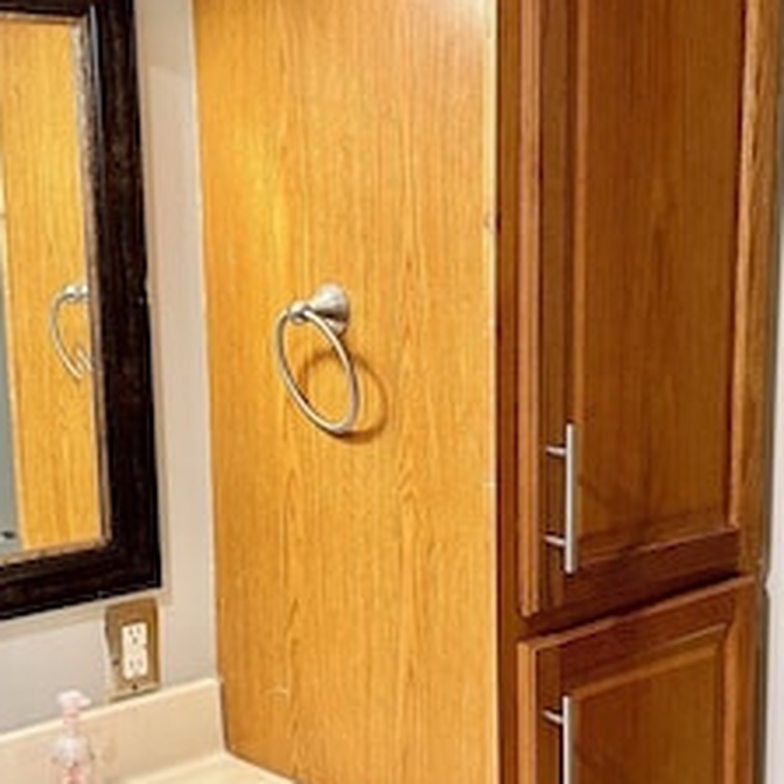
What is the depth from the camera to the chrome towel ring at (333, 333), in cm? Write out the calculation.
Edge pixels: (323, 285), (346, 439)
Real span across the view ≈ 17.4 cm
Span in pixels = √((346 − 323)² + (439 − 285)²) = 156 px
Focal length ≈ 1550 px
Depth = focal length × real span / span in pixels = 1550 × 17.4 / 156 = 172.9 cm
